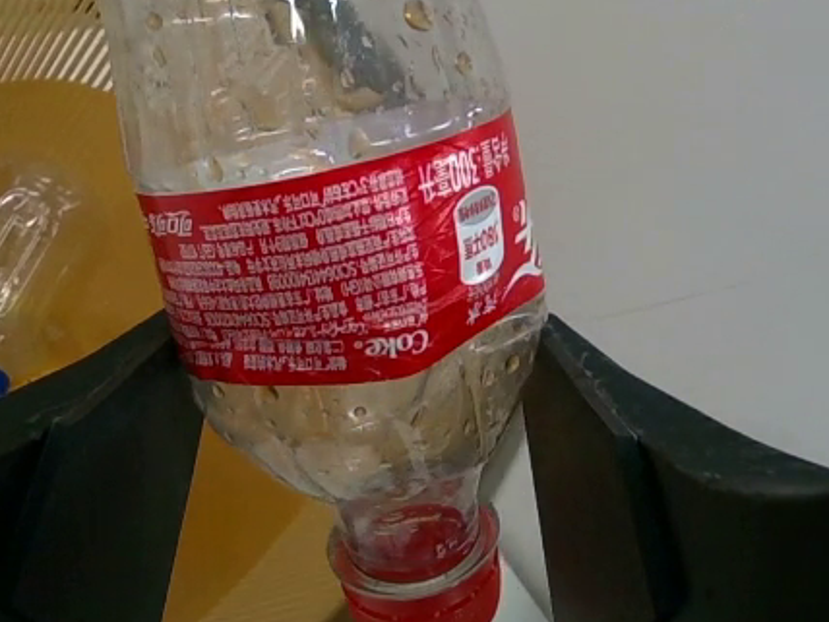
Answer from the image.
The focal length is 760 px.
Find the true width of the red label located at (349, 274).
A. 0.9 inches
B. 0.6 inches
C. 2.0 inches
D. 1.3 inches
D. 1.3 inches
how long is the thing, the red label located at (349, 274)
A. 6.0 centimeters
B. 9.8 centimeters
A. 6.0 centimeters
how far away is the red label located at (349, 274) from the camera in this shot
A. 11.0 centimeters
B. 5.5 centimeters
A. 11.0 centimeters
